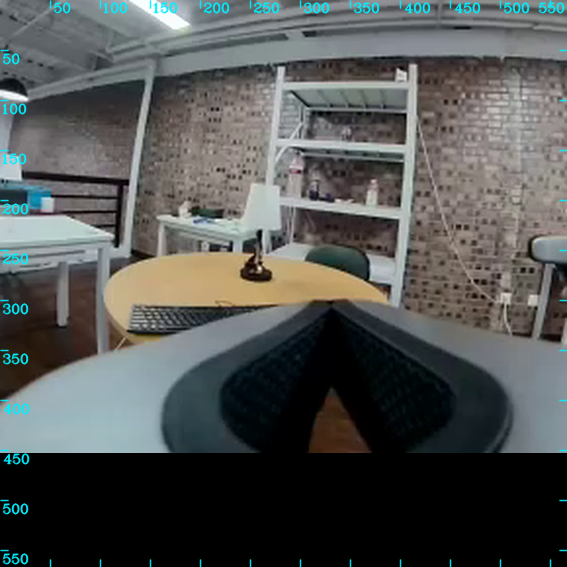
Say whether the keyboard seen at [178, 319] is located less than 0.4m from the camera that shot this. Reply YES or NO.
NO

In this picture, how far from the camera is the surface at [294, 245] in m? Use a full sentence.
The camera sees the surface at [294, 245] at a depth of 2.66m.

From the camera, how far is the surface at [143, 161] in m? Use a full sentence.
In this image, the depth of the surface at [143, 161] is roughly 3.63m.

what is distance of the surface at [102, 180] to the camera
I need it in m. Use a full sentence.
The depth at the surface at [102, 180] is 3.28m.

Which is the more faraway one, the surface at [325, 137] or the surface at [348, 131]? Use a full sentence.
Between the surface at [325, 137] and the surface at [348, 131], the greater distance from the camera belongs to the surface at [325, 137].

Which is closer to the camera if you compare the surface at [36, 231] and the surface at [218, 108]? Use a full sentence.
From the camera's viewpoint, the closer of the surface at [36, 231] and the surface at [218, 108] is the surface at [36, 231].

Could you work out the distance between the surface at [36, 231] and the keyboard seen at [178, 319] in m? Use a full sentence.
The real-world distance between the surface at [36, 231] and the keyboard seen at [178, 319] is approximately 1.16m.

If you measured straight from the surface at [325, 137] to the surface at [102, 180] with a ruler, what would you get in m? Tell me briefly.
Straight-line distance, the surface at [325, 137] to the surface at [102, 180]: 2.72m.

